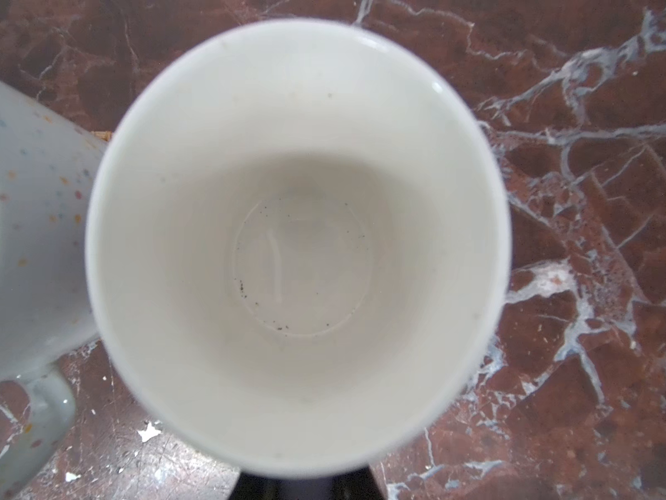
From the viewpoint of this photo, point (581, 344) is 17.3 centimeters away.
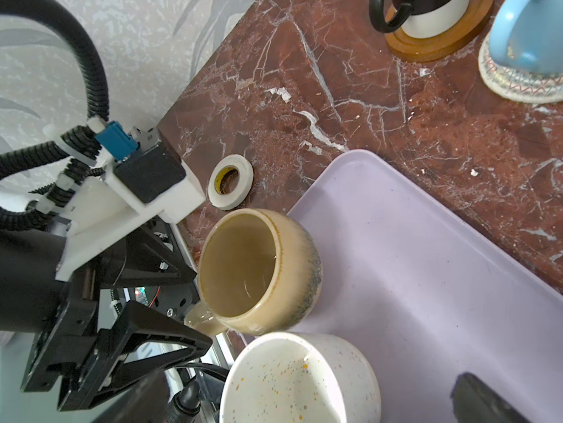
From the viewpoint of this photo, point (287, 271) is 21.6 centimeters away.
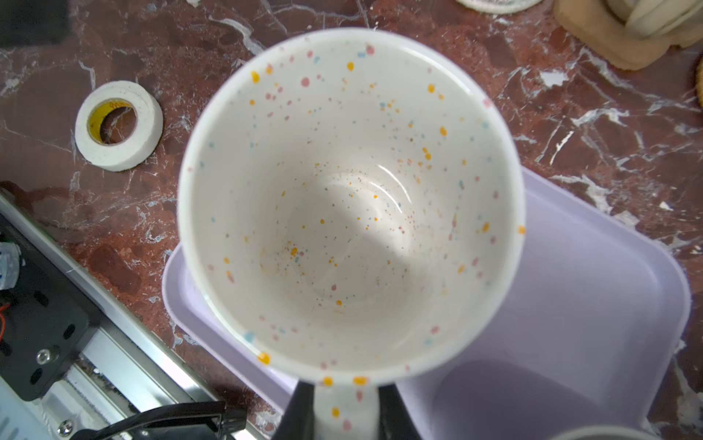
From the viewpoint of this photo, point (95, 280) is 20.0 centimeters away.
